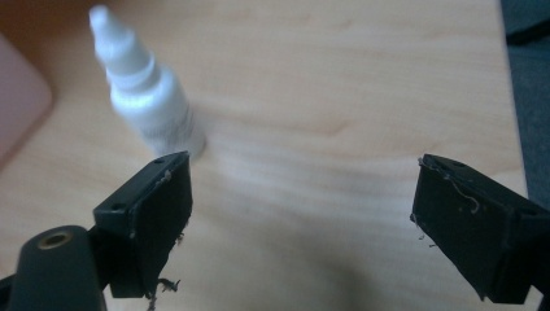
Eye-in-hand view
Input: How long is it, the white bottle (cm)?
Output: 7.3 cm
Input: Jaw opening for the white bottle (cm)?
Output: 2.7 cm
